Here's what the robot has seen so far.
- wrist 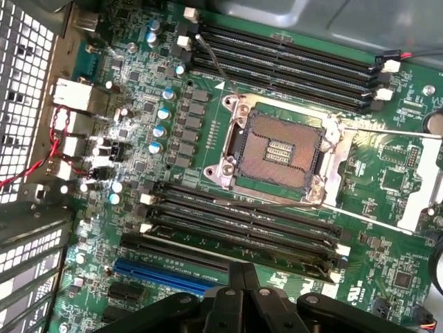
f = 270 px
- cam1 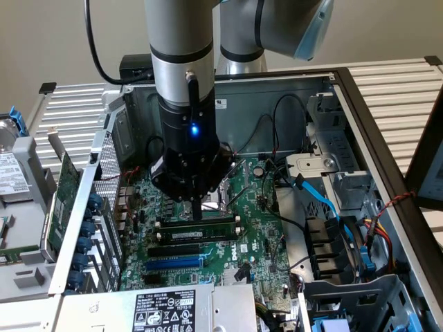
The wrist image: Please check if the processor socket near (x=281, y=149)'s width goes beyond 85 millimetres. no
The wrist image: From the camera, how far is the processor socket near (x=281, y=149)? 211 millimetres
